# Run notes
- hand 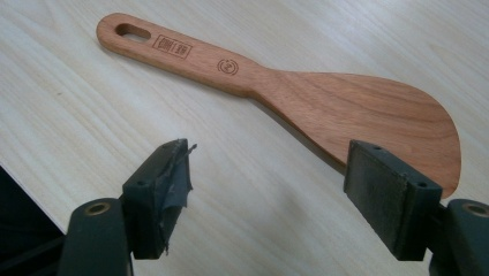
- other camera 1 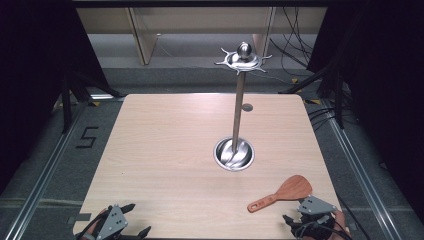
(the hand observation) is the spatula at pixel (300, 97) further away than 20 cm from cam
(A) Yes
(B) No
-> (B)
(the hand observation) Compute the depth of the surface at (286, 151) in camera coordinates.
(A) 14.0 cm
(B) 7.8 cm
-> (A)
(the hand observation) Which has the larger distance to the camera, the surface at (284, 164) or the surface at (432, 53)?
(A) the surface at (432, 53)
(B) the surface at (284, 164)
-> (A)
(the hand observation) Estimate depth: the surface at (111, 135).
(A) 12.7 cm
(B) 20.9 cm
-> (A)
